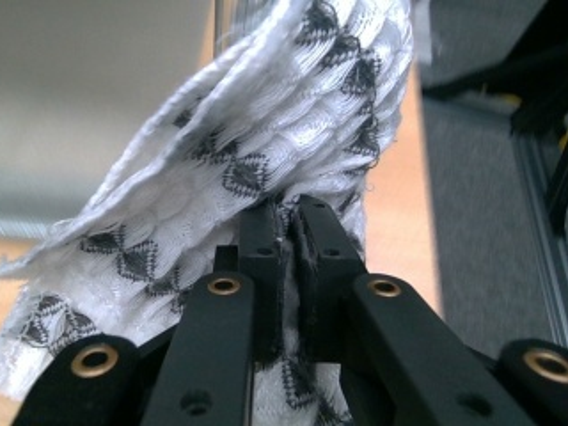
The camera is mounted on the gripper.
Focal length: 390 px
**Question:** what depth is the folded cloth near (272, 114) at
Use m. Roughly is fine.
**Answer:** Approx. 0.11 meters

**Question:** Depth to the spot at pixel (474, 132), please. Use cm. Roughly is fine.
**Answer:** Approx. 119 centimeters

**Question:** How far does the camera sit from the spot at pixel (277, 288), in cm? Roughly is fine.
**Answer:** Approx. 8 centimeters

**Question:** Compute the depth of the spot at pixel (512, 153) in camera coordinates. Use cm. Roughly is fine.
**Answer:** Approx. 117 centimeters

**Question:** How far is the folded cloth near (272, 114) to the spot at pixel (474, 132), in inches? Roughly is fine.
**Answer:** Approx. 49 inches

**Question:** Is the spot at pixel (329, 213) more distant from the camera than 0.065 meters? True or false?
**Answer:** True

